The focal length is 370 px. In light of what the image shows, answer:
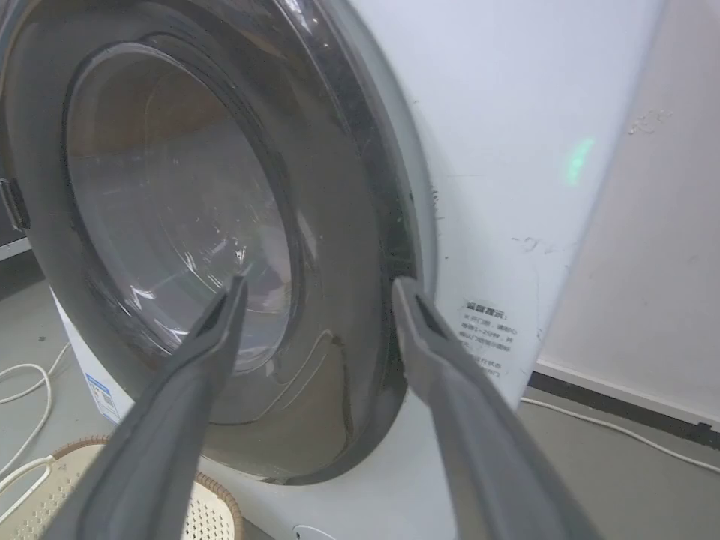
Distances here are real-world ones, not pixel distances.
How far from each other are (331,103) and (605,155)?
120 millimetres

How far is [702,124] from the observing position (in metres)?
0.556

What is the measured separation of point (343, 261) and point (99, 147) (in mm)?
319

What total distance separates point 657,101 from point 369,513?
672mm

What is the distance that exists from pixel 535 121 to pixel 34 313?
49.37 inches

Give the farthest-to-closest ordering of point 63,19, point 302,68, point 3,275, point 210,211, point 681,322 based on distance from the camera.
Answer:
point 3,275 > point 681,322 > point 210,211 > point 63,19 > point 302,68

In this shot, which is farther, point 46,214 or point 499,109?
point 46,214

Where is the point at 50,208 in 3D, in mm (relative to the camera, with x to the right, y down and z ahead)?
(-349, -70, 367)

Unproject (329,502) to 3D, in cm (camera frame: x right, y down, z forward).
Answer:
(-3.2, 24.6, 38.4)

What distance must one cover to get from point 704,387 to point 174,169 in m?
0.927

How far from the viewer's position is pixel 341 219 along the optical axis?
0.186 metres

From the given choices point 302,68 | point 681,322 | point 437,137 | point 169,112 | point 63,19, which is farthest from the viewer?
point 681,322

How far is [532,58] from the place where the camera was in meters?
0.165

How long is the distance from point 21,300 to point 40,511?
0.841 meters

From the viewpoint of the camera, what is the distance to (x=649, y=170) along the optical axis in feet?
1.980

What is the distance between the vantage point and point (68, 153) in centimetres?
33.8

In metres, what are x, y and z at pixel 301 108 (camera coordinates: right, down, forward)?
(-0.028, -0.078, 0.174)

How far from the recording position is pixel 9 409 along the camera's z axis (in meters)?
0.639

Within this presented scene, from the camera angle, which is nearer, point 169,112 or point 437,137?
point 437,137

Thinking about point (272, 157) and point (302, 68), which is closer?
point (302, 68)

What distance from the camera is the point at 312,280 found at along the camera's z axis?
21.8cm

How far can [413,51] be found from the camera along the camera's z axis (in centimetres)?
18.2

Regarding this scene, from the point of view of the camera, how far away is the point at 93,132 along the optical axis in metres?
0.327
